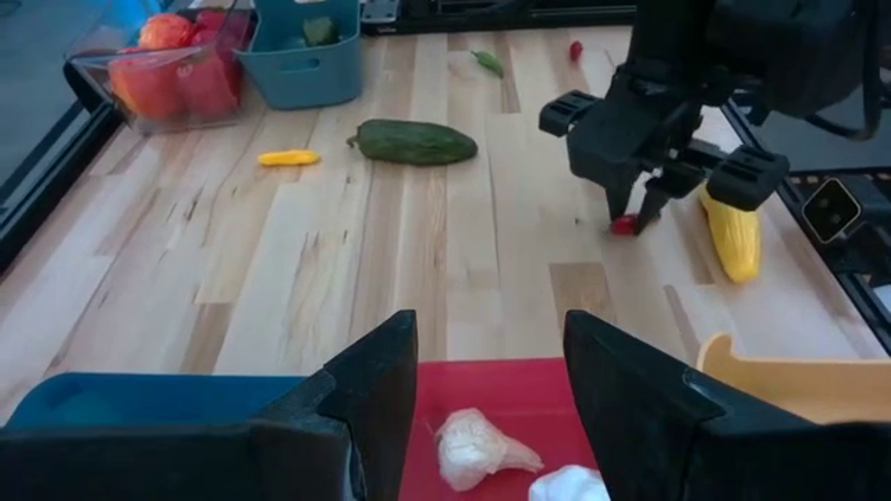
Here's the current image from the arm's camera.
Question: How much lateral travel brings the tool tip in line with the ribbed yellow toy squash at pixel (734, 228), in millimetres? Roughly is fine.
Answer: 221mm right

Question: Along the approach direction, how far is the ribbed yellow toy squash at pixel (734, 228) past the fingertips, in millimetres? Roughly is fine.
Answer: ~256mm

